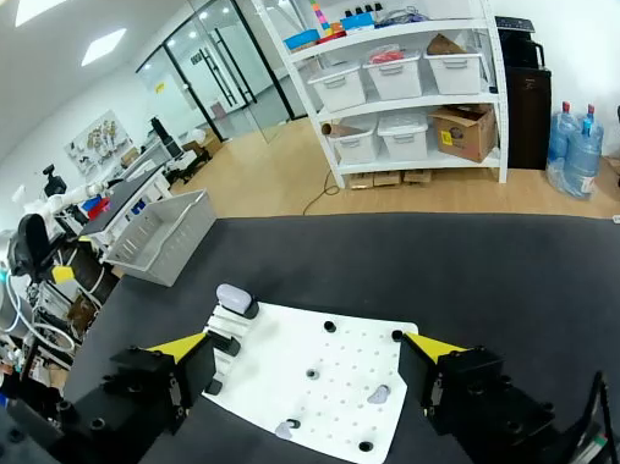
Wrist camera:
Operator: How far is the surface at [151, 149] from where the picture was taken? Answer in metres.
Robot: 3.425 m
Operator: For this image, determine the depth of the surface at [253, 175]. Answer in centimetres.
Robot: 261.2 cm
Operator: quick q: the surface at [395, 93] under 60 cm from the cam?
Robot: no
